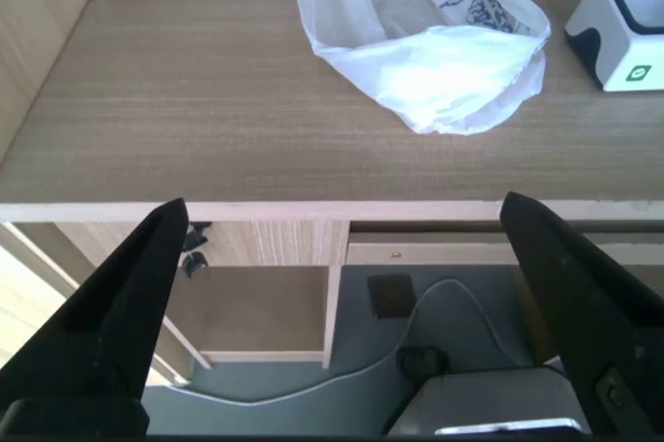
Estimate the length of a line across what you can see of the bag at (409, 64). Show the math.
Physical size ≈ 20.8 cm
Edges: (331, 64), (544, 64)
Size in the image = 544 - 331 = 213 px
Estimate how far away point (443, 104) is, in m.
0.363
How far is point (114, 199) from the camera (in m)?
0.350
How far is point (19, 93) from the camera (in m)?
0.395
